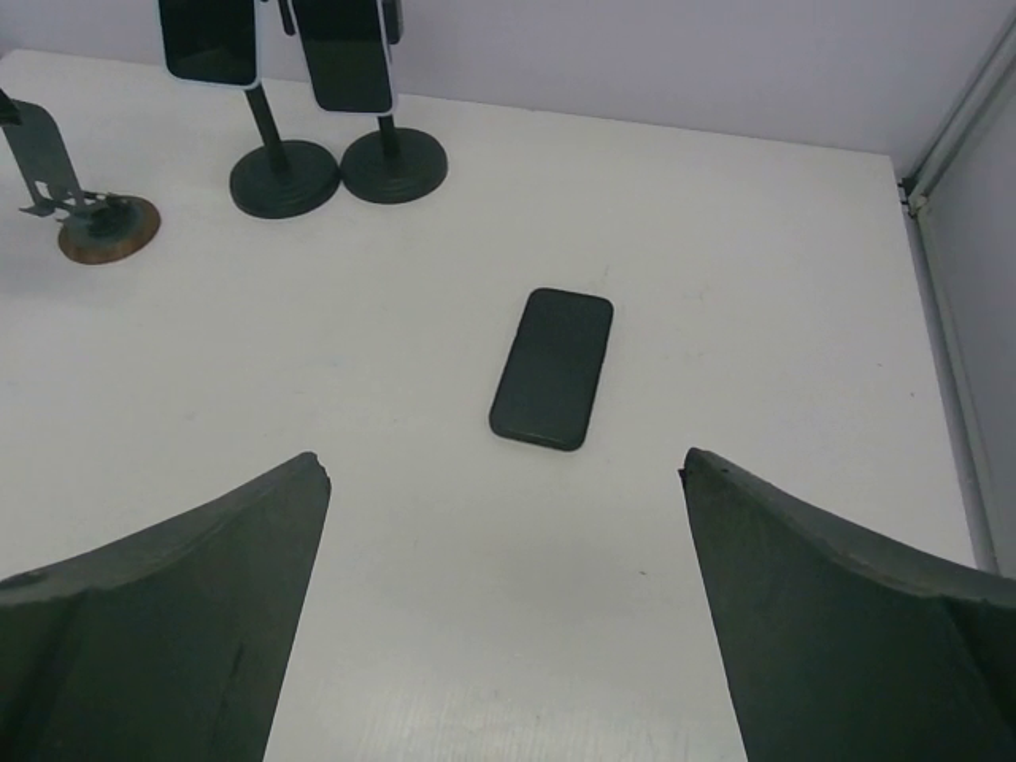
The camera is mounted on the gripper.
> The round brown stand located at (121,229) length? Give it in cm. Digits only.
9.1
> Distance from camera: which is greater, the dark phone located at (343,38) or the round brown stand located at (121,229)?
round brown stand
